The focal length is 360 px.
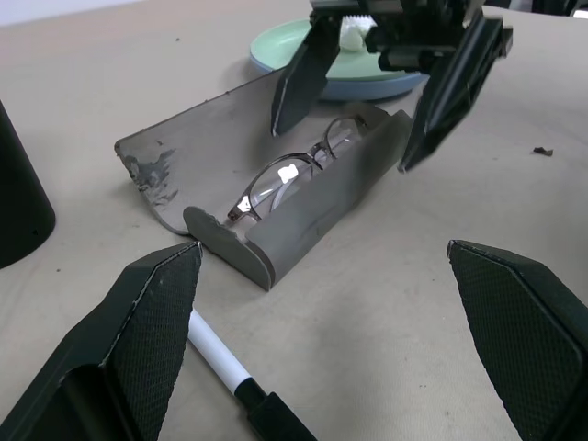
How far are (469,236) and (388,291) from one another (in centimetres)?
6.6

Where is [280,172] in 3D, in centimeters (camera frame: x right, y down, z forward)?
(-0.9, -3.2, 22.9)

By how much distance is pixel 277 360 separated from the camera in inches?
6.08

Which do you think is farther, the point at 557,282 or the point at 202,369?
the point at 202,369

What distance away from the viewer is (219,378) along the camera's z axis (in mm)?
149

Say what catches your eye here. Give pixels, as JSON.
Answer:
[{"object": "open case", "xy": [276, 197]}]

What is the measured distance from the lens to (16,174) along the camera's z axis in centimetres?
18.1

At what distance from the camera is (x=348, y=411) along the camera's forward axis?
0.139 metres

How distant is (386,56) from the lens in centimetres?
20.3

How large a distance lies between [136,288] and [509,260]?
3.08 inches

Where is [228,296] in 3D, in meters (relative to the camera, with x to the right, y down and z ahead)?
(-0.033, 0.036, 0.180)

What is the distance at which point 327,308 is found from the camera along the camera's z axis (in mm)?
173

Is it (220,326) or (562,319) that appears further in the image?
(220,326)

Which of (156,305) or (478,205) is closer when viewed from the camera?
(156,305)

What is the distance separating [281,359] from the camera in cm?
15.5

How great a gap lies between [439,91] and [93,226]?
206 millimetres

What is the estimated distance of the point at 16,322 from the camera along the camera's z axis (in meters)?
0.171

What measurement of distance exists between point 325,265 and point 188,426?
0.320ft
